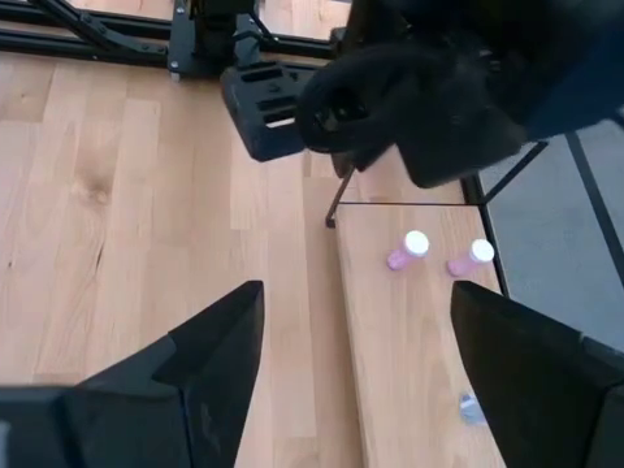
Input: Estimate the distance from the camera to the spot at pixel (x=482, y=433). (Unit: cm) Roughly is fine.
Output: 44 cm
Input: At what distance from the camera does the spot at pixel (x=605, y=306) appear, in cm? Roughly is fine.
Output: 169 cm
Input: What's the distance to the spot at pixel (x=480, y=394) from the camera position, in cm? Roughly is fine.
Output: 9 cm
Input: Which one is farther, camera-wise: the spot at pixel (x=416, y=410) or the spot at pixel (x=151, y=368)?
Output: The spot at pixel (x=416, y=410)
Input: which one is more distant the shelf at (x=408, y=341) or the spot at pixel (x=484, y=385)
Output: The shelf at (x=408, y=341)
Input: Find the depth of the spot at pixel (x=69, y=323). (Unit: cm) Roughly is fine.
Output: 44 cm
